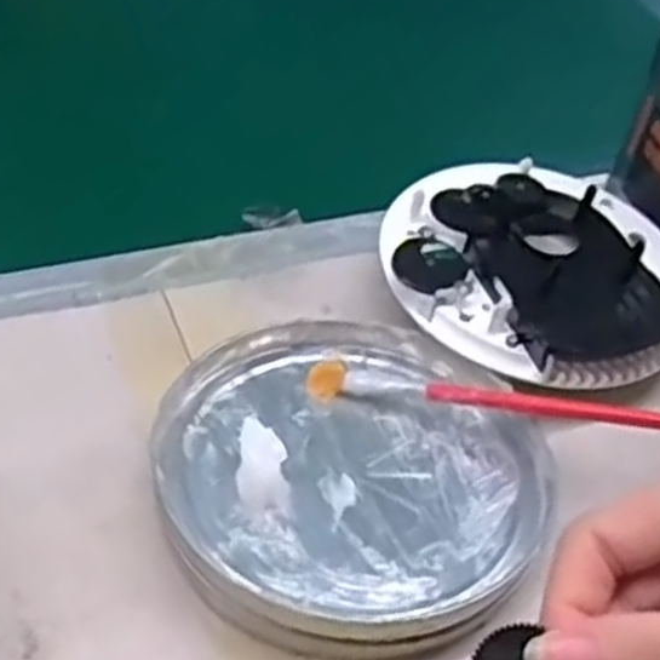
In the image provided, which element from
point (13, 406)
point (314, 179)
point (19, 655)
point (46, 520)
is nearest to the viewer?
point (19, 655)

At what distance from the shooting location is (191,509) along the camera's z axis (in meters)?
0.303

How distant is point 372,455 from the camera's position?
330mm

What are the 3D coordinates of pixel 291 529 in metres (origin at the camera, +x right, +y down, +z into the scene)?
(-0.012, 0.063, 0.302)

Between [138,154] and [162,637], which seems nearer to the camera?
[162,637]

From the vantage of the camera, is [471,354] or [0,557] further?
[471,354]

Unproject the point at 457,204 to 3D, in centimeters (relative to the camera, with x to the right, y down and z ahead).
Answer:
(5.0, -4.9, 38.5)

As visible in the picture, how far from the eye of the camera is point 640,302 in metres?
0.368

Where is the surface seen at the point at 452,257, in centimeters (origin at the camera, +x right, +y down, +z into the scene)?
(4.7, -2.8, 37.1)

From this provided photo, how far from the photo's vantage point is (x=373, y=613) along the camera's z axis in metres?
0.280

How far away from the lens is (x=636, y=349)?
0.359 meters

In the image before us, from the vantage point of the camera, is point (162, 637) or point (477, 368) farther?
point (477, 368)

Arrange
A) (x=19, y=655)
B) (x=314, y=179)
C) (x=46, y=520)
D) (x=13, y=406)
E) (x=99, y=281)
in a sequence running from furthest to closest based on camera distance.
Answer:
(x=314, y=179)
(x=99, y=281)
(x=13, y=406)
(x=46, y=520)
(x=19, y=655)

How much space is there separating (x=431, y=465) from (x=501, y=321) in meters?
0.061

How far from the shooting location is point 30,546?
0.997 ft

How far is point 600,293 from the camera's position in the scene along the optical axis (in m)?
0.367

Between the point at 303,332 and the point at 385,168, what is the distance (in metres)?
0.374

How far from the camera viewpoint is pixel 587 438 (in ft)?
1.126

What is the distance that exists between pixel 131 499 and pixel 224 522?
0.039 metres

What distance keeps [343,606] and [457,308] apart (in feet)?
0.419

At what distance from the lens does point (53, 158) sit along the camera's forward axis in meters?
0.802

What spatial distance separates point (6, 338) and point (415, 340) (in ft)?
0.510
